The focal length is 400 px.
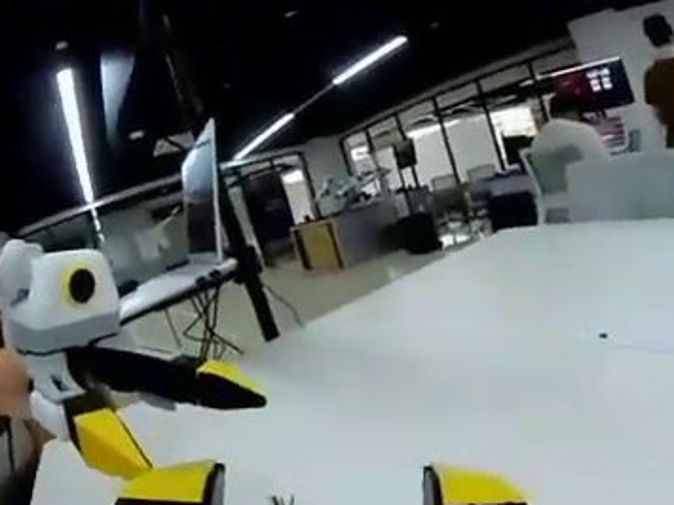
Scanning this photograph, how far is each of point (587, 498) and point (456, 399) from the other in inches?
6.79

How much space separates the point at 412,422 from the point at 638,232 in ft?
2.235

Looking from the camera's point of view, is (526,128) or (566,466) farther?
(526,128)

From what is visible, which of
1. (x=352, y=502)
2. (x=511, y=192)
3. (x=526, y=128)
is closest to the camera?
(x=352, y=502)

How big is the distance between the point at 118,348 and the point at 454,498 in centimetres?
23.5

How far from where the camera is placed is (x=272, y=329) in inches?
33.36

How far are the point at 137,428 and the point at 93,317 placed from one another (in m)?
0.305

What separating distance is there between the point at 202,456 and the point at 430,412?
23.1 centimetres

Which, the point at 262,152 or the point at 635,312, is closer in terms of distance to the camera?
the point at 635,312

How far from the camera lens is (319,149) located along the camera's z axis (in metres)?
5.341

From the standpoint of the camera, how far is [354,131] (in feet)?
17.942

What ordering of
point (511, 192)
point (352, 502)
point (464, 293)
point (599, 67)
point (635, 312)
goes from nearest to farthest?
point (352, 502)
point (635, 312)
point (464, 293)
point (599, 67)
point (511, 192)

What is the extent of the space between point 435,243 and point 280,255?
2003mm

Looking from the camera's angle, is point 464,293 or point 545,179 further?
point 545,179

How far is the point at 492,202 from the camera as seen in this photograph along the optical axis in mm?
4477

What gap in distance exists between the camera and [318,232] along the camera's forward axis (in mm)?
5312

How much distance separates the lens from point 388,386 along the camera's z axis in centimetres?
40.6

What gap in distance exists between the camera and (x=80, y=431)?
0.569ft

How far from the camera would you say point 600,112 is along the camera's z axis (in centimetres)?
245.7

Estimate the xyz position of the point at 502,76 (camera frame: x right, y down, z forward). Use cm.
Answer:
(230.8, -249.3, 488.2)

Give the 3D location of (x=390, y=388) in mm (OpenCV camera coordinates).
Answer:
(57, 142, 401)

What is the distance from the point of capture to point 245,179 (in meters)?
5.036

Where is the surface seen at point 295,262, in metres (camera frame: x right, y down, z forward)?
(-0.554, 0.137, 5.312)
